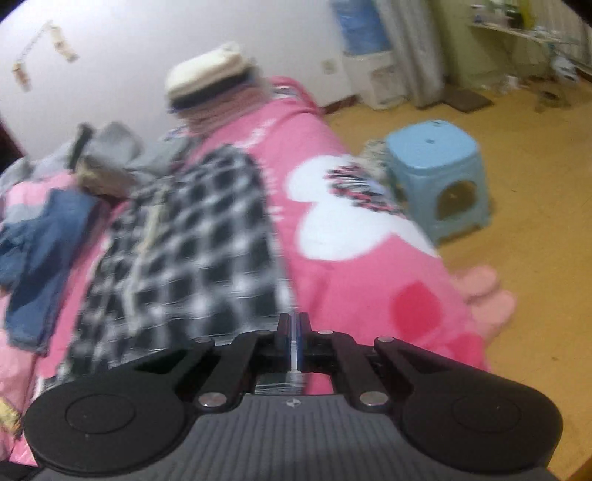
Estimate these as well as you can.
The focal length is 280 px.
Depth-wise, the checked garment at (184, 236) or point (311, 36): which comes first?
checked garment at (184, 236)

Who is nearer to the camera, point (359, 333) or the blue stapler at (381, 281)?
not in this picture

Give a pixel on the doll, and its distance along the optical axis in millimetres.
no doll visible

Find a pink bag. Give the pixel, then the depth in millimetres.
not visible

